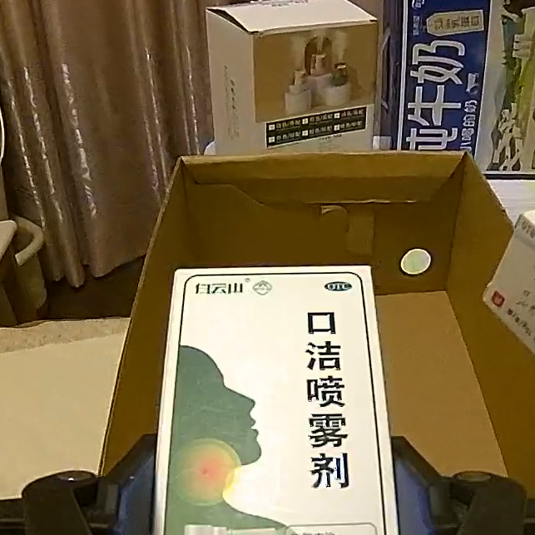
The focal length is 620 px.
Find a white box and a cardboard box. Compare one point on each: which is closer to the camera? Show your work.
White box: at (276, 517), depth ~ 11.1 cm
Cardboard box: at (507, 66), depth ~ 56.9 cm
Depths: 11.1 < 56.9
Closer: white box
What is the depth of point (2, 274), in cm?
123.1
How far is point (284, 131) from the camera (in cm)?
57.2
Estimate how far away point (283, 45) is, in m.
0.519
